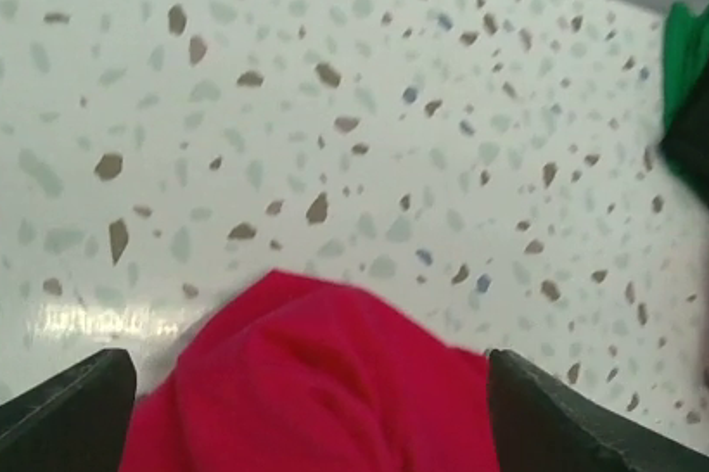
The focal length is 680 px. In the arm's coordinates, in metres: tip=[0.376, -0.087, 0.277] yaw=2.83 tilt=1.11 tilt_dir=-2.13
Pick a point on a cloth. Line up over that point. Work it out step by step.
Cloth: at (312, 443)
Spot straight below the gripper: (110, 382)
Gap right in the image ≈ 0.099 m
Gap up in the image ≈ -0.032 m
Image right, in the arm's axes = (cos(yaw), sin(yaw)) = (cos(2.83), sin(2.83)) = (-0.952, 0.307)
Image up, in the arm's axes = (-sin(yaw), cos(yaw)) = (-0.307, -0.952)
Move = gap right × image right + gap up × image up = 0.099 × (-0.952, 0.307) + (-0.032) × (-0.307, -0.952) = (-0.084, 0.061) m
Target = tip + move = (0.376, -0.087) + (-0.084, 0.061) = (0.292, -0.026) m
Length of the move = √((-0.084)² + 0.061²) = 0.104 m
Lined up already (within 0.02 m)? 0.104 ≥ 0.02, so no
